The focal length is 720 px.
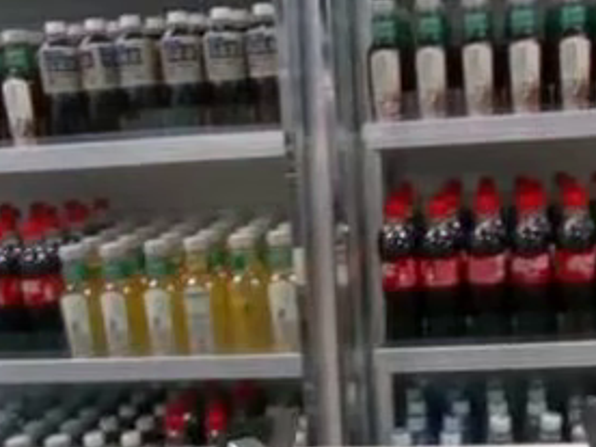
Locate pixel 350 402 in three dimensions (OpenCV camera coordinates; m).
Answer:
(0.085, 0.281, 1.113)

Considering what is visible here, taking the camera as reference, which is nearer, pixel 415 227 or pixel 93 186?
pixel 415 227

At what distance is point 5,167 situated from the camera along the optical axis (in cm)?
127.5

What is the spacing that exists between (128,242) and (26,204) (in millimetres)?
468

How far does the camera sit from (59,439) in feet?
4.395

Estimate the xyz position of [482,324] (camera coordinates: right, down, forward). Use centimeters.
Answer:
(29.6, 16.2, 111.1)

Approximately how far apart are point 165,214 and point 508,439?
2.786ft

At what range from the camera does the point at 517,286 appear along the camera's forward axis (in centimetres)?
108.4

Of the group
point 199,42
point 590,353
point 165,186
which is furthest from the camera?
point 165,186

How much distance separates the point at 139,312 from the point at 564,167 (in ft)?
2.698

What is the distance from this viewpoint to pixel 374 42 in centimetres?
112.9

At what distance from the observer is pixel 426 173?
1394mm

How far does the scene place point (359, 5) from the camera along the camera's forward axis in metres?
1.105

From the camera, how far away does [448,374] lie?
1307 mm

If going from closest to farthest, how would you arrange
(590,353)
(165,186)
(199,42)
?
1. (590,353)
2. (199,42)
3. (165,186)

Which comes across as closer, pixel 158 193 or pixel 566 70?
pixel 566 70

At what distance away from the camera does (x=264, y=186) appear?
1.501m

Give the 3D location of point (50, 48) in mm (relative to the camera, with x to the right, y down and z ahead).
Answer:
(-396, -285, 1280)

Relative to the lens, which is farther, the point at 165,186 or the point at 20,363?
the point at 165,186

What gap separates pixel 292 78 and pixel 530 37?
0.377 m

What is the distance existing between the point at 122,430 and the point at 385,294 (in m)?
0.563

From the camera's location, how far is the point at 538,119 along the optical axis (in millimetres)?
1047

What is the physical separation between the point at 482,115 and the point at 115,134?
603mm
